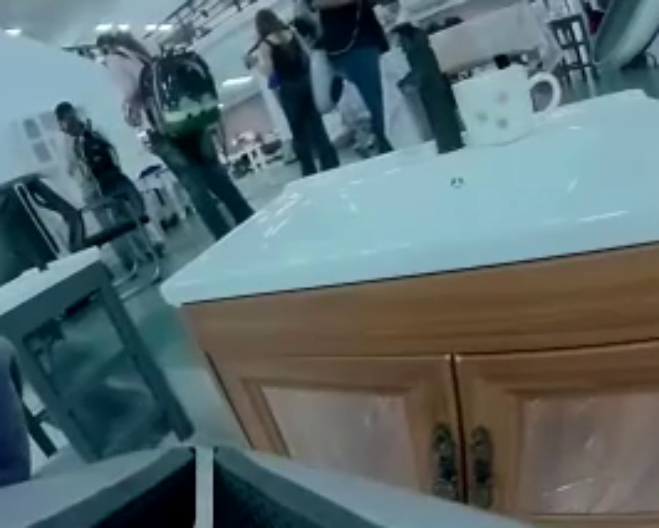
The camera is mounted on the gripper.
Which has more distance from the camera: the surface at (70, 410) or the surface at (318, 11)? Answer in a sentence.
Of the surface at (318, 11) and the surface at (70, 410), the more distant from the viewpoint is the surface at (318, 11).
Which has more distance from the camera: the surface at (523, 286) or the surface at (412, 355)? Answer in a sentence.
Of the surface at (412, 355) and the surface at (523, 286), the more distant from the viewpoint is the surface at (412, 355).
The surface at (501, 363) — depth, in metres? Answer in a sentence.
The image puts the surface at (501, 363) at a depth of 0.301 metres.
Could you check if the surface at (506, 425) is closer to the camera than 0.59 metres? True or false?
True
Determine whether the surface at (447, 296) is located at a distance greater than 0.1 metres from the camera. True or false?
True
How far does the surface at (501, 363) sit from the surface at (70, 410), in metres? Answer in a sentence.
Measured in 3D, the distance from the surface at (70, 410) to the surface at (501, 363) is 1.079 metres.
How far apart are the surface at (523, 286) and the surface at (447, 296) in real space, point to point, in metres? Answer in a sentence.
The estimated distance from the surface at (447, 296) to the surface at (523, 286) is 0.055 metres.
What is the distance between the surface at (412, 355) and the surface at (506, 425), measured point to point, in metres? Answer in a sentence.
The surface at (506, 425) lies at a distance from the surface at (412, 355) of about 0.110 metres.
